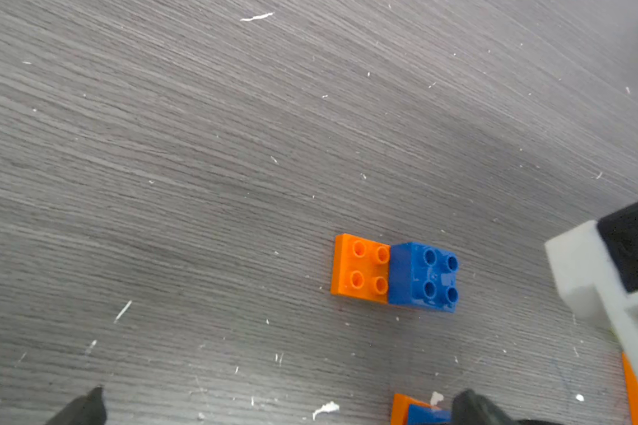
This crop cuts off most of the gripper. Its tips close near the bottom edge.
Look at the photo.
The Euclidean distance from the gripper fingertips to the orange brick at column 361, row 257 is 13.3 centimeters.
The blue square at column 424, row 267 is at a depth of 20.5 centimeters.
The lateral shift required before the jaws line up with the blue square at column 424, row 267 is 8.6 centimeters right.
